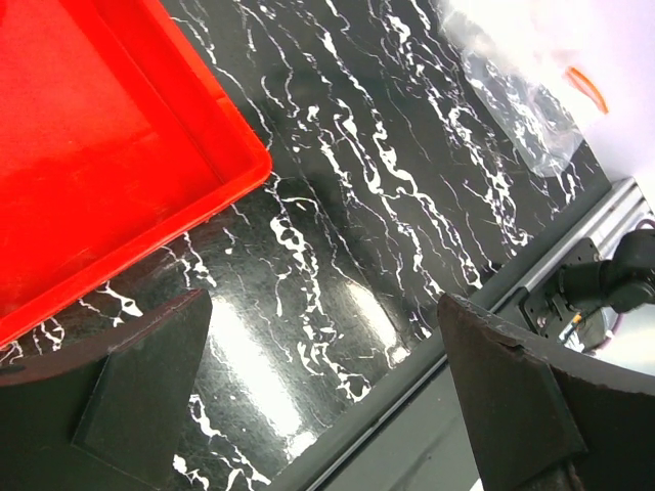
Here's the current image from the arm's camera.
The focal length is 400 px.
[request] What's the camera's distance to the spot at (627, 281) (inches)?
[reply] 18in.
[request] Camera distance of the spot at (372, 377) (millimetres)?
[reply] 414mm.
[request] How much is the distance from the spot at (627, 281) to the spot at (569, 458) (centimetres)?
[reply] 49cm.
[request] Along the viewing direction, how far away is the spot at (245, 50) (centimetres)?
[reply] 43cm.
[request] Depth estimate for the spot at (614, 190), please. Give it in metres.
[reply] 0.69m.
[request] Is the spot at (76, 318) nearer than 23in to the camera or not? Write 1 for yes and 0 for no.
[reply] 1
